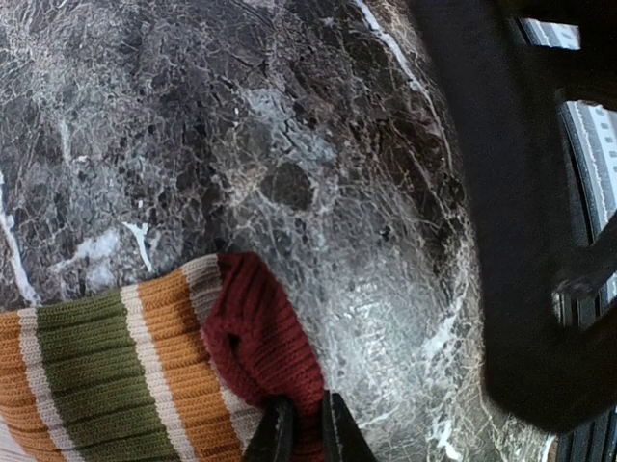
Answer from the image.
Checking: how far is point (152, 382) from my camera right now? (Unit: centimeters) 8.3
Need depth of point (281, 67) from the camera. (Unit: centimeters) 11.3
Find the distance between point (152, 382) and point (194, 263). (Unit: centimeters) 3.8
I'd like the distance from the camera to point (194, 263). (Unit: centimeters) 9.3
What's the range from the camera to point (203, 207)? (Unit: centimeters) 10.1
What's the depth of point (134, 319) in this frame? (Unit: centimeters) 8.6
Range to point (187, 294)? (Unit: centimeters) 9.0
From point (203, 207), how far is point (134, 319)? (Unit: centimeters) 4.1
